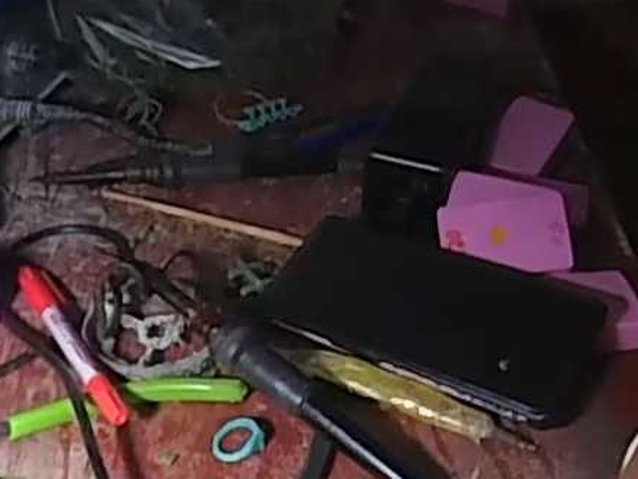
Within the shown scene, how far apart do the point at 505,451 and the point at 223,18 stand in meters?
0.342

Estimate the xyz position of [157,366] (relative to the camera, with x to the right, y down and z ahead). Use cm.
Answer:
(-7.5, 6.0, 41.9)

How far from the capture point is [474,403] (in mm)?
401

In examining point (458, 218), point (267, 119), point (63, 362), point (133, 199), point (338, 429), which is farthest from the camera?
point (267, 119)

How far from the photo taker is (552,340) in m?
0.443

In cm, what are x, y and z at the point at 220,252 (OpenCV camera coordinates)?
(-5.7, 0.8, 51.6)

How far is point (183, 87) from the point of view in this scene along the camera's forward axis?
64.8cm

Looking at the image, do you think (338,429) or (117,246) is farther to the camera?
(117,246)

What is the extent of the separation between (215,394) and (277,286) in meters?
0.077

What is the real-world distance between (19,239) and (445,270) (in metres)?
0.243

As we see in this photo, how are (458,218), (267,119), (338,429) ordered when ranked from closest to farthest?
1. (338,429)
2. (458,218)
3. (267,119)

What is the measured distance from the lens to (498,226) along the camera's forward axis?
47.0 cm

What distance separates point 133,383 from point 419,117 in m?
0.250

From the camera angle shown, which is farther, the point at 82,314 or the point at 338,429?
the point at 82,314

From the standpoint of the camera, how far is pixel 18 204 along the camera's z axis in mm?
548

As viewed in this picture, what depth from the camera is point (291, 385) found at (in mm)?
385

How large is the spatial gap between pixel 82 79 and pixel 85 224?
0.529 feet

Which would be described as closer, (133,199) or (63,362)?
(63,362)

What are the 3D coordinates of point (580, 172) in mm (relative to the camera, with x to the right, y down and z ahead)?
(185, -48, 611)

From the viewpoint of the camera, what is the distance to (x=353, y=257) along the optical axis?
47.8 cm

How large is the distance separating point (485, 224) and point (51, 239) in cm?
24.8

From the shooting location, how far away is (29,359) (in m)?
0.437

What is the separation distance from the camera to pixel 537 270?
46.1 cm
